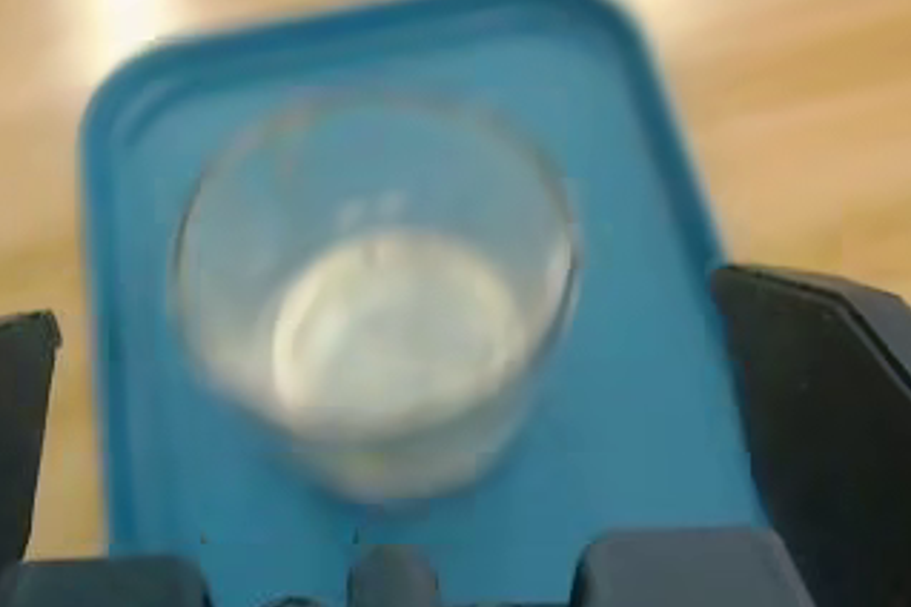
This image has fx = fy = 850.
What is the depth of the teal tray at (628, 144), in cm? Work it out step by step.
True span ≈ 17.0 cm
Opposite edges: (97, 364), (721, 260)
Span in pixels = √((721 − 97)² + (364 − 260)²) = 633 px
Distance = focal length × true span ÷ span in pixels = 850 × 17.0 ÷ 633 = 22.8 cm
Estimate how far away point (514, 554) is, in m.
0.208
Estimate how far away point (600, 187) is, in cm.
23.9
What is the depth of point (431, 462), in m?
0.206
